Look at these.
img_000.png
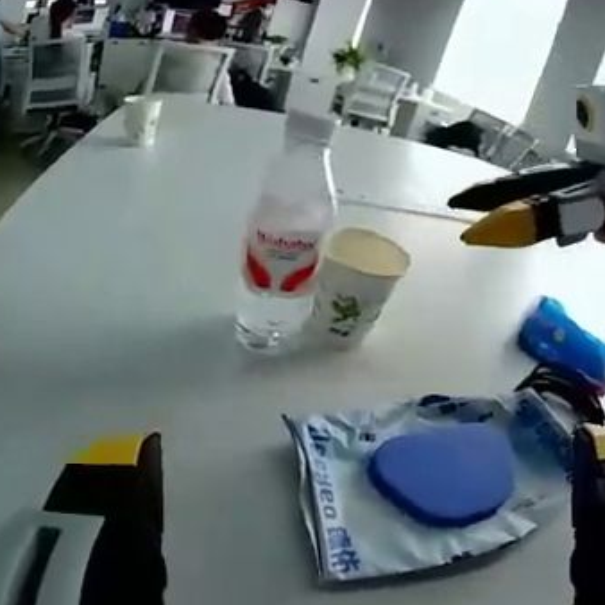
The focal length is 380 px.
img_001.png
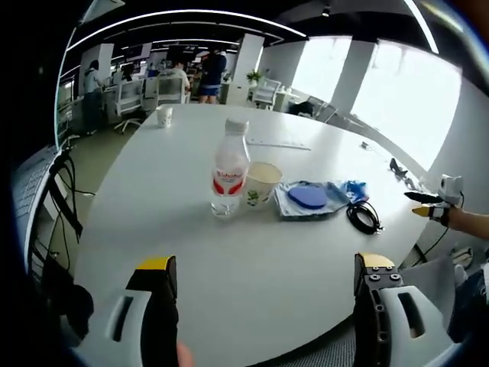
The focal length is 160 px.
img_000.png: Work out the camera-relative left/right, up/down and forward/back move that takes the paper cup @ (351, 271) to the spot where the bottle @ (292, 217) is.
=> Left 34 mm, then up 31 mm, then back 46 mm
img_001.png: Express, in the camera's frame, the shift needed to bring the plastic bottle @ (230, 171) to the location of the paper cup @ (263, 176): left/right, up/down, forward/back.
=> Right 50 mm, then down 0 mm, then forward 86 mm
